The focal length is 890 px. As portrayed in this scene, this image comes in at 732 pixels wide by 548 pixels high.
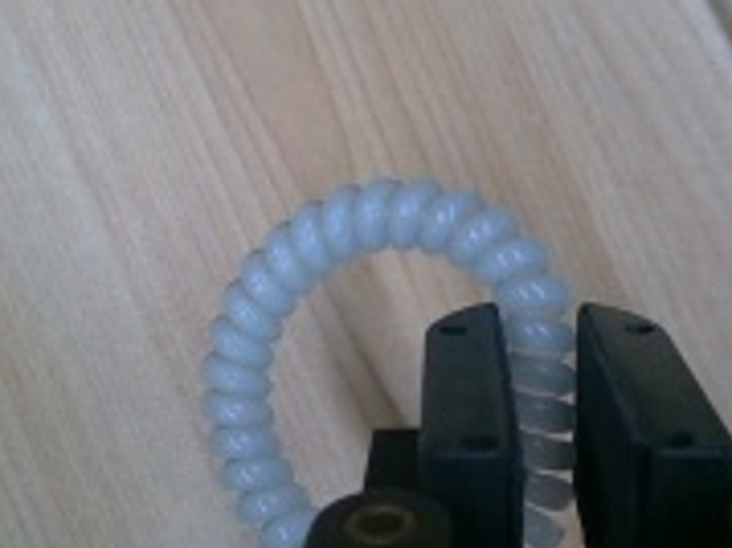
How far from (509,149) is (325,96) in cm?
3.3

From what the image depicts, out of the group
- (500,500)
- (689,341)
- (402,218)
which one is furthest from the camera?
(689,341)

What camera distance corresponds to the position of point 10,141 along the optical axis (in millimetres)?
164

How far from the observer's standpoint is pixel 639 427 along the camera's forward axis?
0.071m

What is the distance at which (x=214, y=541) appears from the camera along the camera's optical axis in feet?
0.504

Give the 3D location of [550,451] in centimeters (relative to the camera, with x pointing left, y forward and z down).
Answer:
(-2.0, 9.5, 2.0)

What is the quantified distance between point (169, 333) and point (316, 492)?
0.122 feet

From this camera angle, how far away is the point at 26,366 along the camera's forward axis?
160 mm

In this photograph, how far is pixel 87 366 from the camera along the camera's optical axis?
159 mm

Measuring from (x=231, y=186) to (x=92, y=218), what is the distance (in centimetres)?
2.5

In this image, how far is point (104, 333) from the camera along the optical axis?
159 mm

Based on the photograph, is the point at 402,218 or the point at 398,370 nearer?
the point at 402,218

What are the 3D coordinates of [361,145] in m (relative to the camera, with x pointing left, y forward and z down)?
(0.000, 0.156, -0.022)

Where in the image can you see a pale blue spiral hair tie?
(296, 333)

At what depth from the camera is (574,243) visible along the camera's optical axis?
0.150 m

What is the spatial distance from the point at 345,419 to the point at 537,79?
0.067 m

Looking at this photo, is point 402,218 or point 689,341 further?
point 689,341

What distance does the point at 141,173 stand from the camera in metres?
0.160
